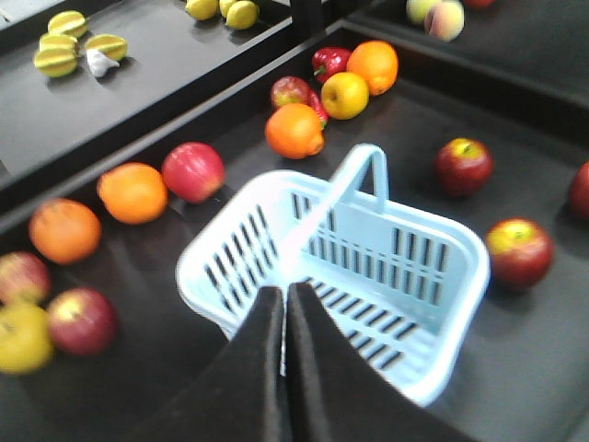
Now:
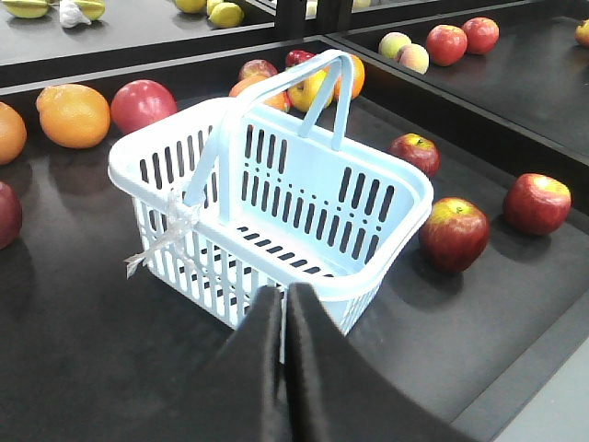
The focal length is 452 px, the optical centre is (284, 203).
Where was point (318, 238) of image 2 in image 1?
[380, 282]
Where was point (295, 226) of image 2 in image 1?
[356, 272]
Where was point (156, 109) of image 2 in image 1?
[203, 169]
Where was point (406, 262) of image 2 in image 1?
hidden
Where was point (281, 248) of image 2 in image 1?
[347, 295]
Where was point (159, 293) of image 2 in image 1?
hidden
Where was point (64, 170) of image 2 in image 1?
[139, 247]
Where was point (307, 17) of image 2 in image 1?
[323, 1]
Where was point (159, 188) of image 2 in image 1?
[226, 273]
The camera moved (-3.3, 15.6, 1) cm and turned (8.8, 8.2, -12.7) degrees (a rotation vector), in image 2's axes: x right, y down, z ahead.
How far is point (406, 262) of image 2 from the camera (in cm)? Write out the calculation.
In image 1: hidden, so can't triangulate
Estimated depth ≈ 55.3 cm
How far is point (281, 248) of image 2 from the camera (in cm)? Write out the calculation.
In image 1: (347, 295)
Lens distortion: small
Corrected for the turn = (347, 295) rotated by (-8.8, -8.2, 12.7) degrees = (253, 374)
Shift in y = 374 - 248 = 126 px
Pixels from centre = 374 - 203 = 171 px
Depth = (focal length * move down - pixels from centre * move ahead) / shift = (452 * 15.6 - 171 * 1) / 126 = (7051.2 - 171) / 126 = 6880.2 / 126 = 54.6 cm
